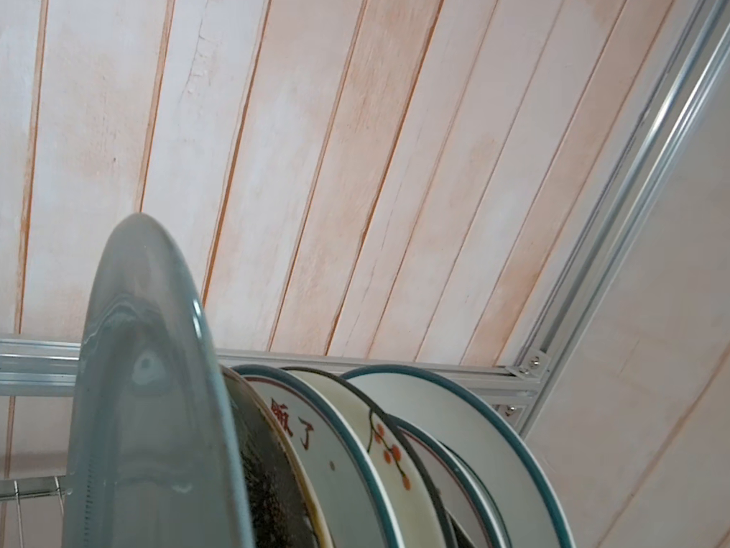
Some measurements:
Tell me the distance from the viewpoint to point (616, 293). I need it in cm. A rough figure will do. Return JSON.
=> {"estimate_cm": 62}
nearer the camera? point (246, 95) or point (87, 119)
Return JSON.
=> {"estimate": "point (87, 119)"}
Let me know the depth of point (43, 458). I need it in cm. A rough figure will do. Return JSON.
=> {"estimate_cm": 33}
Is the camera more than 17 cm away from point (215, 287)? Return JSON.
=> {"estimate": true}
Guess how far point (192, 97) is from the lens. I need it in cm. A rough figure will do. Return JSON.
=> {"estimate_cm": 33}
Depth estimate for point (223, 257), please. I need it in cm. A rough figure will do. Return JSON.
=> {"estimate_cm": 38}
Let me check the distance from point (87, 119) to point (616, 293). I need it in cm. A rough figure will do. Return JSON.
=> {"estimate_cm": 56}
